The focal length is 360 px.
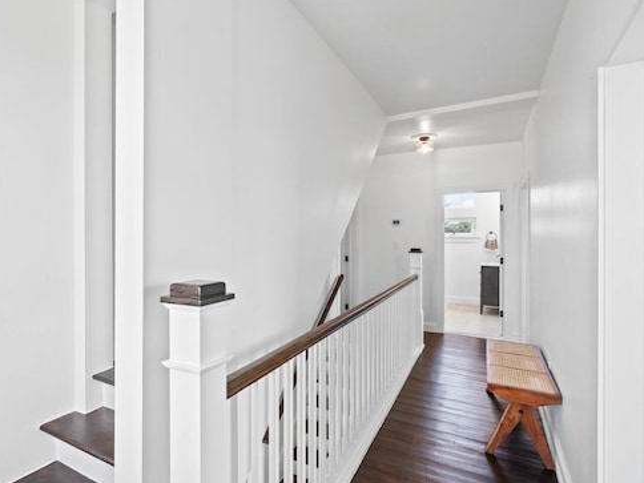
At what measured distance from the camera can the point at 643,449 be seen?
131 cm

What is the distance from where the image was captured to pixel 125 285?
3.55ft

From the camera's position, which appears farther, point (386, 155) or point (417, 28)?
point (386, 155)

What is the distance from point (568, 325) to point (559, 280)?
0.35 m

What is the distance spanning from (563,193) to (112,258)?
97.9 inches

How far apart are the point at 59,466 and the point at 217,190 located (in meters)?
1.56

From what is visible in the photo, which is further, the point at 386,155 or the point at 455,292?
the point at 455,292

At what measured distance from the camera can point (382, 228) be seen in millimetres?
5563

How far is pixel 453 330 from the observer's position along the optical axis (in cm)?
536

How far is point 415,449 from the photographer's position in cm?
237

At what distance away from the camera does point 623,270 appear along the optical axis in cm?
134

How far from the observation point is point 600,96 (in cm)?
136

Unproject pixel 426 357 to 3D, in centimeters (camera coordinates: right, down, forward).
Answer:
(113, 129, 413)

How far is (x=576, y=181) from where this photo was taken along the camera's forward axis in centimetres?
176

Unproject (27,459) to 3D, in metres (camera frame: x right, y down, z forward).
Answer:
(-1.38, 1.02, 1.53)

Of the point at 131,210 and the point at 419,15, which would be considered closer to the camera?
the point at 131,210

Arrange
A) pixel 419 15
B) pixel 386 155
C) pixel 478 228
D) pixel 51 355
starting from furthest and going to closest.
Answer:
pixel 478 228 > pixel 386 155 > pixel 419 15 > pixel 51 355

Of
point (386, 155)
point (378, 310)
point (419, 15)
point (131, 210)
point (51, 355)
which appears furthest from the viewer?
point (386, 155)

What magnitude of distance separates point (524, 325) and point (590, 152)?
361cm

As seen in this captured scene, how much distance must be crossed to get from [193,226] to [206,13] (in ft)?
2.77

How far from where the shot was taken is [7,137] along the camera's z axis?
56.8 inches

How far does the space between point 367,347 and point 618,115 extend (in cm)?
179

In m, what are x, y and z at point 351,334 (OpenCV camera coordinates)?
(0.17, 0.57, 2.20)
